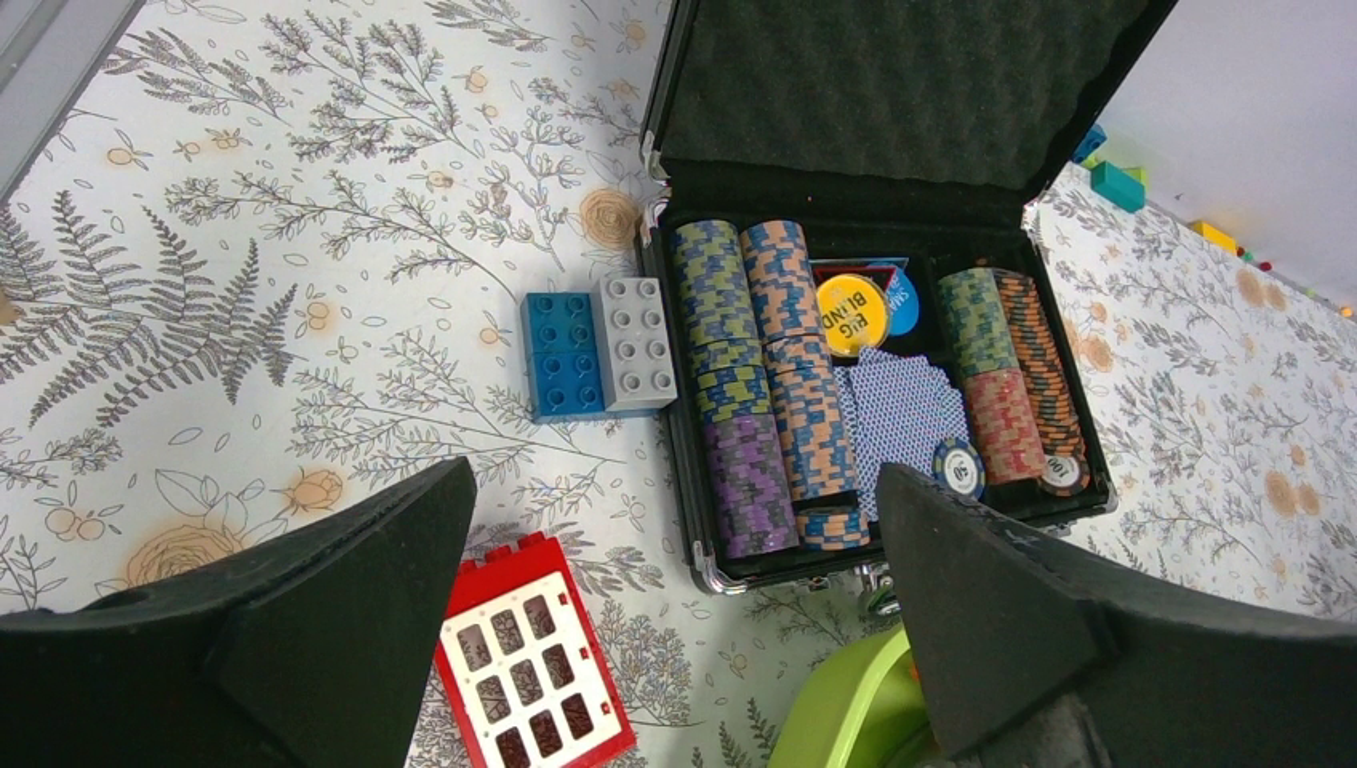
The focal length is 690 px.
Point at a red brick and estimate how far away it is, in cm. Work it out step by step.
Pixel: (530, 656)
Edges: (449, 697), (595, 640)
Size in pixels = sqrt((595 - 449)^2 + (697 - 640)^2) = 157 px
True size ≈ 6.2 cm
Distance from the camera = focal length * true size / size in pixels = 690 * 6.2 / 157 = 27.2 cm
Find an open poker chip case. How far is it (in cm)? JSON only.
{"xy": [896, 96], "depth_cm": 39.1}
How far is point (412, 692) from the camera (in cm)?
11.7
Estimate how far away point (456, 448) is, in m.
0.327
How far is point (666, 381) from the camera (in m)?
0.336
